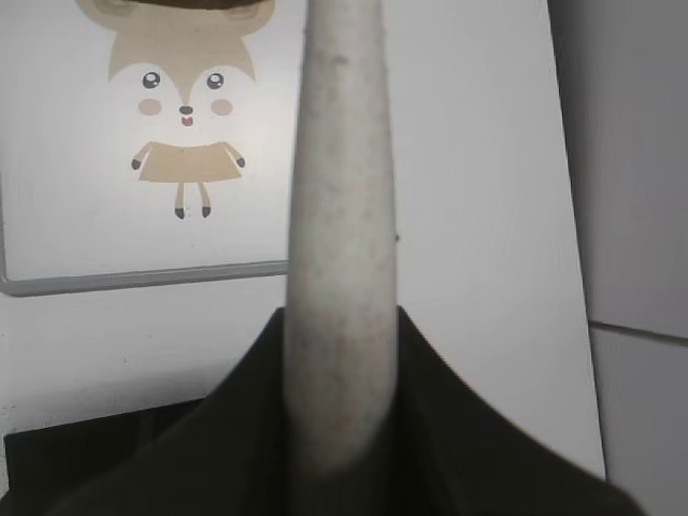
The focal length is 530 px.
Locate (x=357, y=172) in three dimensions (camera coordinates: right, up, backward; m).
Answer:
(0.002, 0.011, -0.085)

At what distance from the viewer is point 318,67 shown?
0.087m

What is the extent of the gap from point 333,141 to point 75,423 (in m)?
0.309

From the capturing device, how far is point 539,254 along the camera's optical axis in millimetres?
400

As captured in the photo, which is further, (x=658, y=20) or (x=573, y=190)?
(x=573, y=190)

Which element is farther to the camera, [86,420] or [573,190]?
[573,190]

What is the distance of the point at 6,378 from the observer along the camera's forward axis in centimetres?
31.2

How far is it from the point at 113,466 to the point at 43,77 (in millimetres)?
237

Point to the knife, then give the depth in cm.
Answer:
(339,237), 8.3 cm

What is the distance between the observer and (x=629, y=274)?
374 millimetres

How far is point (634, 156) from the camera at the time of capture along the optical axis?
362 mm

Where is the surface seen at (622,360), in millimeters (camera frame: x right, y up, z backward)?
(201, -89, -387)

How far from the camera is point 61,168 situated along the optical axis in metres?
0.319

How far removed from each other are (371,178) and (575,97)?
382 millimetres

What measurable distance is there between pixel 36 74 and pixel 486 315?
335 mm

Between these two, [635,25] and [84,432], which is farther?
[635,25]

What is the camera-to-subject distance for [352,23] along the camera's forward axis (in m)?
0.088

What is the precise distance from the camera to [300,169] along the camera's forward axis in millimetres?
87
